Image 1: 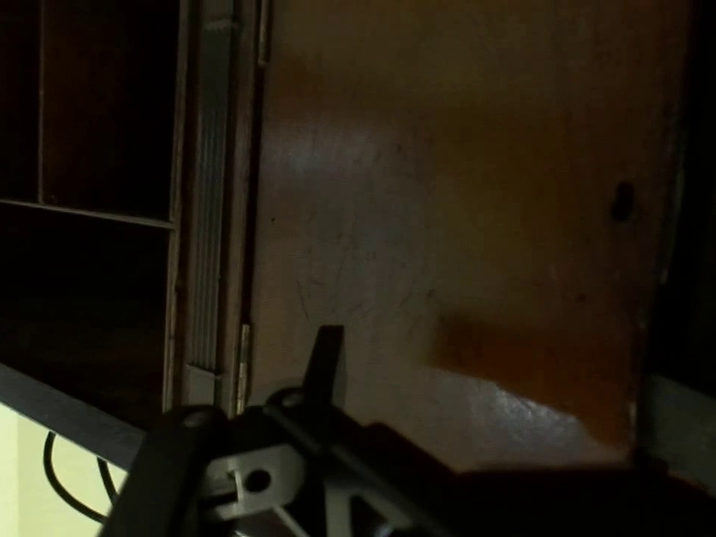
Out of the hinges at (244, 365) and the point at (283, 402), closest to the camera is the point at (283, 402).
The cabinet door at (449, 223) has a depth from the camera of 16.2 centimeters.
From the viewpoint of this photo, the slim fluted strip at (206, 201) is 23.2 centimeters away.
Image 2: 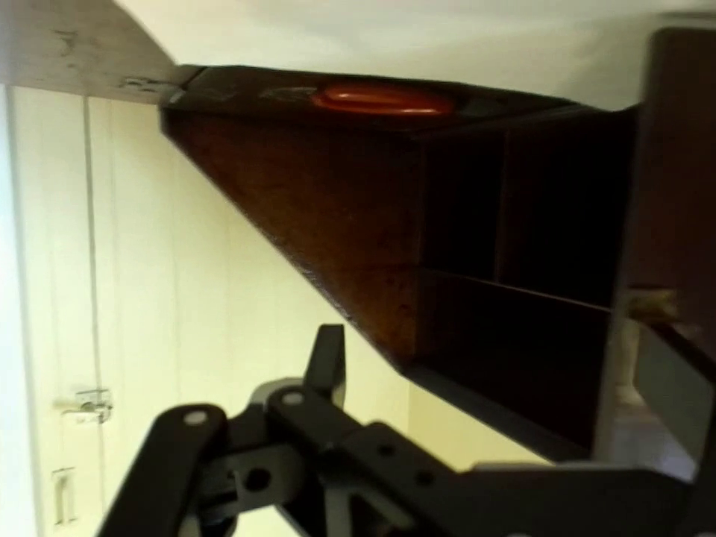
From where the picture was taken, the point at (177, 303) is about 84.9 centimeters away.
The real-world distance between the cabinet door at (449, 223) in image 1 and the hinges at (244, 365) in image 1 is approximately 10.9 centimeters.
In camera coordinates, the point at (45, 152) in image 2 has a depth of 74.7 centimeters.
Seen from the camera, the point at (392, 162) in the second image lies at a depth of 52.1 centimeters.
